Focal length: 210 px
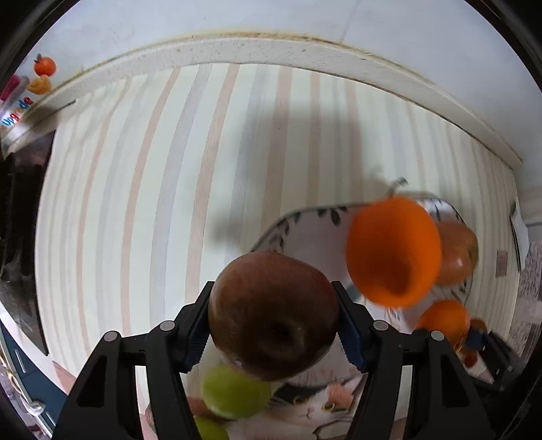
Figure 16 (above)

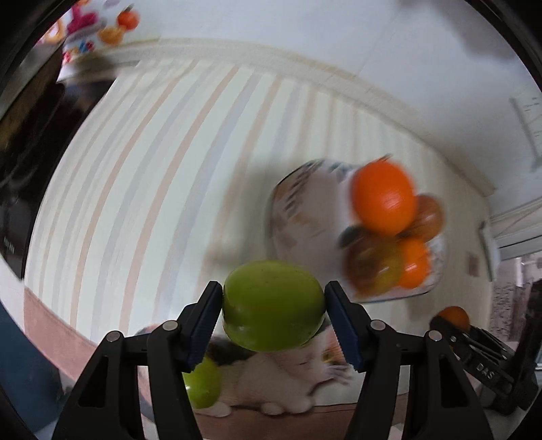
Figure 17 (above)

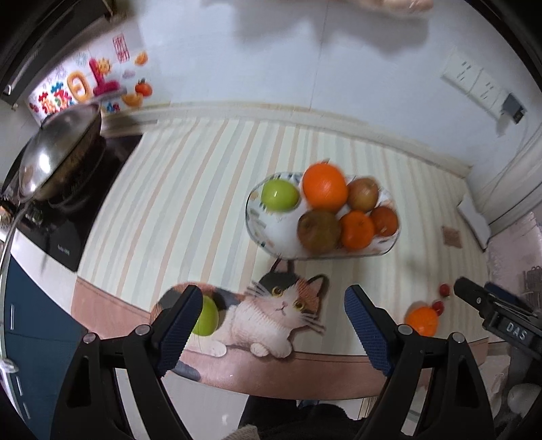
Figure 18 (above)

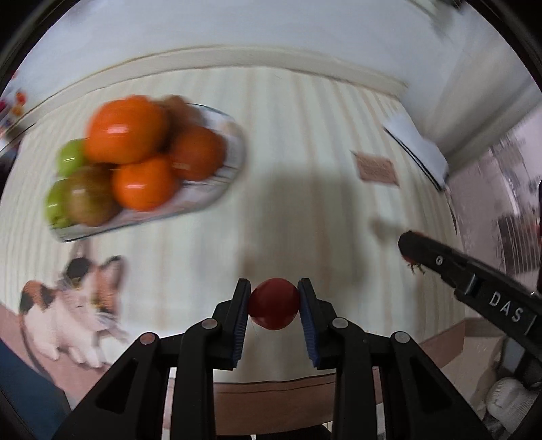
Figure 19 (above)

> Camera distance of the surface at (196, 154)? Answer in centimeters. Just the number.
17.3
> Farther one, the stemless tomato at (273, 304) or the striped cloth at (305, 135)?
striped cloth
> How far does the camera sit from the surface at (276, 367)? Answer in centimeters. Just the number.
17.9
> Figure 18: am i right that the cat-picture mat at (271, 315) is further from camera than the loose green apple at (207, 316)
Yes
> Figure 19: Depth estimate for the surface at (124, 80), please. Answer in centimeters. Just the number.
26.2
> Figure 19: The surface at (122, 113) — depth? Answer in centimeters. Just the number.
12.0
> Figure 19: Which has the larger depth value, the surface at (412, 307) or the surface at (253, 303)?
surface at (412, 307)
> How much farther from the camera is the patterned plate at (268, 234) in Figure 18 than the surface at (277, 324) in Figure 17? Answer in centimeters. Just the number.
24.6
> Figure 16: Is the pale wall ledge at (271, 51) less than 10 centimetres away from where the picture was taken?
No
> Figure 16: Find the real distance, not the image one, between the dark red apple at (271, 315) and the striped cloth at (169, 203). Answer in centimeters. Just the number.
15.7
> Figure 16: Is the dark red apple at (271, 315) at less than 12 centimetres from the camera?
Yes
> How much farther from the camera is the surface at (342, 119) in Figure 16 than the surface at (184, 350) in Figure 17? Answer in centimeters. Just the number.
13.7
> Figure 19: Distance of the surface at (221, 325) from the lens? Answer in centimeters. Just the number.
7.4
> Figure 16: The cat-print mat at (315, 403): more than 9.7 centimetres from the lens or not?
Yes
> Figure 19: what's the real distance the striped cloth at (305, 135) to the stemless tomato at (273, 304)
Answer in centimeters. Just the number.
24.5
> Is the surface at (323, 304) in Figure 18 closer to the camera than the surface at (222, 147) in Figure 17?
No
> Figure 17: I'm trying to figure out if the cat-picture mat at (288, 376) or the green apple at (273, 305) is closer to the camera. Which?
green apple
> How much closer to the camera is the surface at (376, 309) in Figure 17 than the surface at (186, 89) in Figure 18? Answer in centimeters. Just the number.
18.0
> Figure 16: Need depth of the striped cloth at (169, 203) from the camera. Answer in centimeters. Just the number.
18.3
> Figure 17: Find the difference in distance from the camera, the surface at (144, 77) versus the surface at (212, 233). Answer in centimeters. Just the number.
3.6
